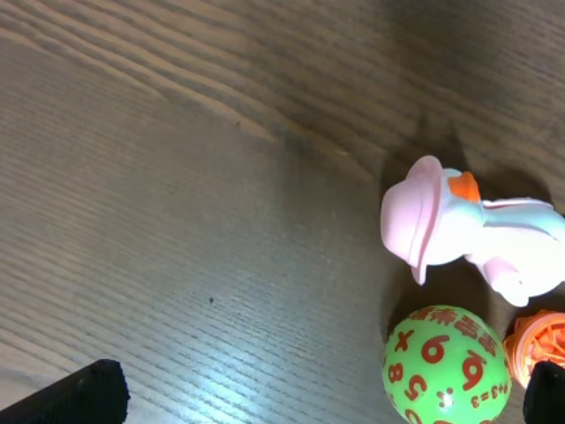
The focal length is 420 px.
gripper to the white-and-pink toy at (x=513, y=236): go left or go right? right
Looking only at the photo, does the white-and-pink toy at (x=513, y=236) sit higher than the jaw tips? yes
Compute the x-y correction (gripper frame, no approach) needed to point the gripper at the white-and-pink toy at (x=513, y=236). 10.1 cm to the right / 2.4 cm down
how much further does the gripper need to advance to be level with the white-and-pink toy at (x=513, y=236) 12.4 cm
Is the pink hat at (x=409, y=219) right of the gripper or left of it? right
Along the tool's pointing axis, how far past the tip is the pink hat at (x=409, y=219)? 12.9 cm
